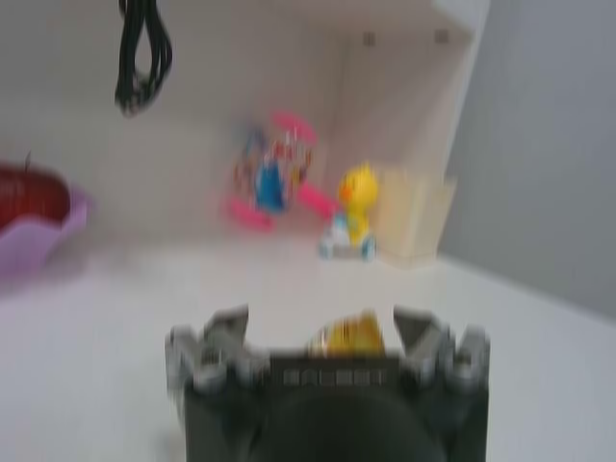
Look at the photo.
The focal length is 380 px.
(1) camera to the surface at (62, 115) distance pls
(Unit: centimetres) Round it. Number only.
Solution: 45
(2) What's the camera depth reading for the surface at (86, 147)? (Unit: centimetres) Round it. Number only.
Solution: 48
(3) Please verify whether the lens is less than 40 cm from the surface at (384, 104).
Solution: no
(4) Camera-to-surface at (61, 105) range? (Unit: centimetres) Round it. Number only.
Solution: 45
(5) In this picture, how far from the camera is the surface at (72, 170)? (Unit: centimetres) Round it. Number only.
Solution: 48
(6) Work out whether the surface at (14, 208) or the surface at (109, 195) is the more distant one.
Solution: surface at (109, 195)
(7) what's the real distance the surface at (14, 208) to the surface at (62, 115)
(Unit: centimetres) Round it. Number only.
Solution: 19
